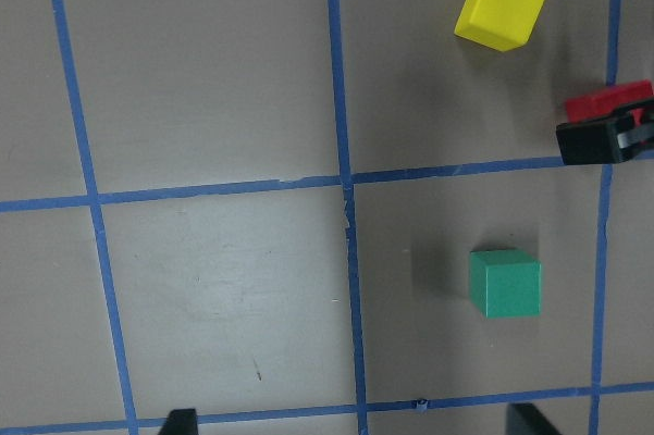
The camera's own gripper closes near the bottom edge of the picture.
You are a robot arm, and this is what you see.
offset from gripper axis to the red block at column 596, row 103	Right by 21.9 centimeters / up by 13.6 centimeters
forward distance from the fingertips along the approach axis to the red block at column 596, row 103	26.7 centimeters
